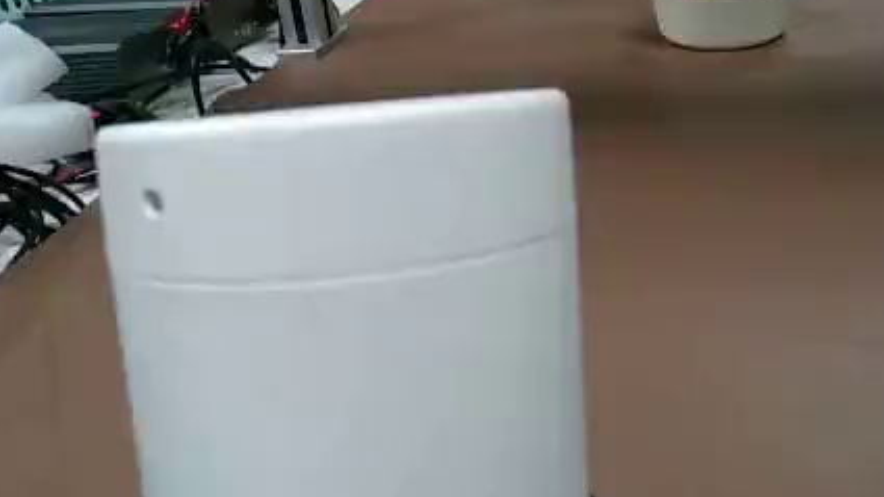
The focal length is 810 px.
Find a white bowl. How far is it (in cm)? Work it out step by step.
Position in the image: (747, 15)
Endpoints: (654, 4), (793, 4)
Size in pixels = 793 - 654 = 139 px
Actual size ≈ 10.3 cm
Depth = focal length * actual size / size in pixels = 810 * 10.3 / 139 = 60.0 cm
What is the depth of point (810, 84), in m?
0.539
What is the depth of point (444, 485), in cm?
8.6
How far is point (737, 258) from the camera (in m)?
0.371
